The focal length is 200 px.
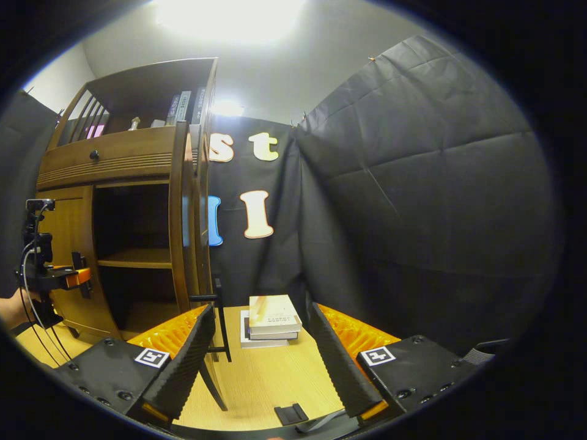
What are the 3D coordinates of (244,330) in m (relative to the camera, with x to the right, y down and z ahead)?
(-0.170, 0.477, 0.621)

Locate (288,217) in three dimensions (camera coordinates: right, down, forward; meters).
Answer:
(-0.032, -0.020, 1.239)

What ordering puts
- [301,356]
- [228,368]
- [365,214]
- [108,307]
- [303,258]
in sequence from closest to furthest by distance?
[108,307] < [228,368] < [301,356] < [365,214] < [303,258]

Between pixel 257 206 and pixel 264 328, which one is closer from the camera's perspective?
pixel 264 328

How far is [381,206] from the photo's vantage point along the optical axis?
640 millimetres

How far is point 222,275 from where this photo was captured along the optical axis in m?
1.046

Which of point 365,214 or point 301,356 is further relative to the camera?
point 365,214

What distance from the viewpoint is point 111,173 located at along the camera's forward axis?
0.303 meters

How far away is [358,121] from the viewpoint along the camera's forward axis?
28.24 inches

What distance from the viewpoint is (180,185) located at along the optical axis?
0.139 m

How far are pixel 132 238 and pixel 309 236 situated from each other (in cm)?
88.6

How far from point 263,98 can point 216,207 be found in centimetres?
116.7

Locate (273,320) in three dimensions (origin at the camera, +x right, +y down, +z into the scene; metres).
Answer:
(-0.054, 0.381, 0.576)

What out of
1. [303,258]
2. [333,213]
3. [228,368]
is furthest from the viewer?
[303,258]

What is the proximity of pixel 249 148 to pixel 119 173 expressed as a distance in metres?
1.011

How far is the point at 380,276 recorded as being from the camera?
2.166 ft

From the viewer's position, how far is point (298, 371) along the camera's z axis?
40.9 cm

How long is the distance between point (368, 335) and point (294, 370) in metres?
0.530

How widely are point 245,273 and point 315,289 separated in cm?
42.7

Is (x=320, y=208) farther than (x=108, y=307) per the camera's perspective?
Yes

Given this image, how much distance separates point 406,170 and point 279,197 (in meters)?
0.855

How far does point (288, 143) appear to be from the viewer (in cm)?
136.7

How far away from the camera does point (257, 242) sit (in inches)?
45.30
